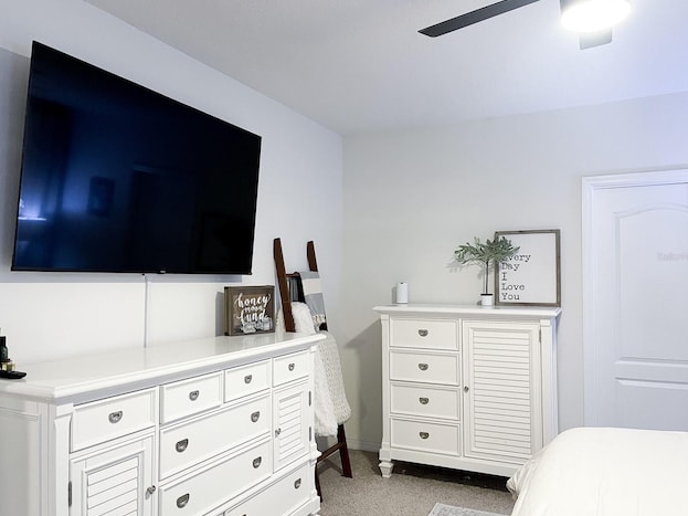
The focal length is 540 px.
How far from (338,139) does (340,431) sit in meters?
2.22

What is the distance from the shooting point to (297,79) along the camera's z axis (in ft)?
10.1

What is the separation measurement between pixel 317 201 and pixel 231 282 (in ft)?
3.77

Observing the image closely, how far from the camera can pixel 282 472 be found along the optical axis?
8.47ft

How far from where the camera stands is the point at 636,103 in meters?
3.41

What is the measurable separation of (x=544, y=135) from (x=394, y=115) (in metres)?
1.03

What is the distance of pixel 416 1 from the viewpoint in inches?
86.0

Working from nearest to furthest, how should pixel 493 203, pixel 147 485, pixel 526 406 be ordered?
pixel 147 485 → pixel 526 406 → pixel 493 203

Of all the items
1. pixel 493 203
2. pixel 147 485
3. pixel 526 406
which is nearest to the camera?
pixel 147 485

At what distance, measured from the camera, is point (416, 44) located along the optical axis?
102 inches

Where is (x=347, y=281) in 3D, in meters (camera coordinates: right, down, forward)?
(0.03, 0.19, 4.31)

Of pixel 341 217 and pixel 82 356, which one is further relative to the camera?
pixel 341 217

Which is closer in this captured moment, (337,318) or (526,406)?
(526,406)

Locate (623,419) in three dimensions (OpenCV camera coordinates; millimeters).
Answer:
(1791, 1034, 3451)

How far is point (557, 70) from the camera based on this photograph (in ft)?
9.58

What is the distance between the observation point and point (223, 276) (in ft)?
9.93

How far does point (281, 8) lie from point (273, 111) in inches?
48.5

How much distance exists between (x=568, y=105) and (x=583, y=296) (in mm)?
1264

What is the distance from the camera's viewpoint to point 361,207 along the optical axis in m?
4.28

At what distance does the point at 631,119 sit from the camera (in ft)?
11.2

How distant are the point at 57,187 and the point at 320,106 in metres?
2.00

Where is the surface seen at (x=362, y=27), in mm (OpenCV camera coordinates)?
(84, -1035, 2411)

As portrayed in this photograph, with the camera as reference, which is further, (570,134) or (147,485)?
(570,134)
